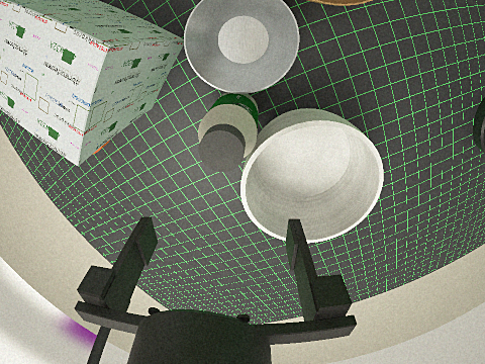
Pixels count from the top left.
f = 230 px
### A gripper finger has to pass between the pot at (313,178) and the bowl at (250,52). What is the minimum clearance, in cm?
2.8 cm

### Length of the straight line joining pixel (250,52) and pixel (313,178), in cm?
15.0 cm

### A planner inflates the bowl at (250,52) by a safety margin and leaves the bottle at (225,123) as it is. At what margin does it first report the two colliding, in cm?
0.4 cm

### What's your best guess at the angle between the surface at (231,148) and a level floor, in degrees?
0 degrees

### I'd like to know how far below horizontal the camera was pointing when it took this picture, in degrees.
56 degrees

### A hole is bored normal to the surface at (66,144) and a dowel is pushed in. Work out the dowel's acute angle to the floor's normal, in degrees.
0 degrees

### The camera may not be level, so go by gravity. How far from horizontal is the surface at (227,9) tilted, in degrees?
50 degrees

